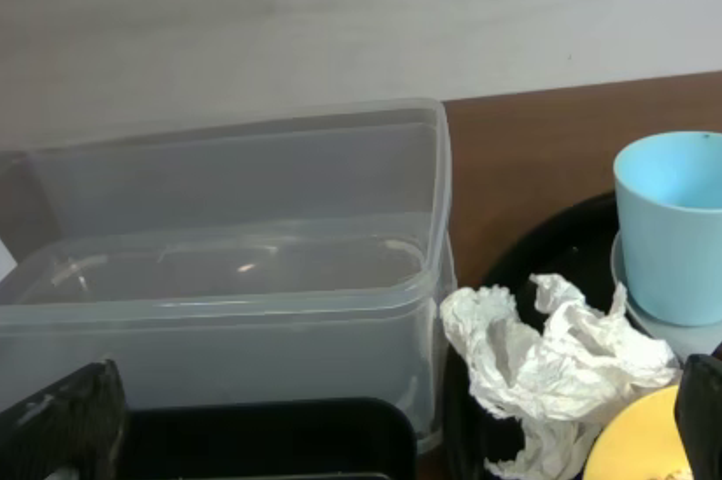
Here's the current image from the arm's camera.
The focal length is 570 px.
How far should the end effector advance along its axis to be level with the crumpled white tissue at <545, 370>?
About 4.4 inches, forward only.
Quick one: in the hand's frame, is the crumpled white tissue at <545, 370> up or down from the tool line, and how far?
It's 4.1 inches down.
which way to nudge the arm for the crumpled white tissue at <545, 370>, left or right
Easy: right.
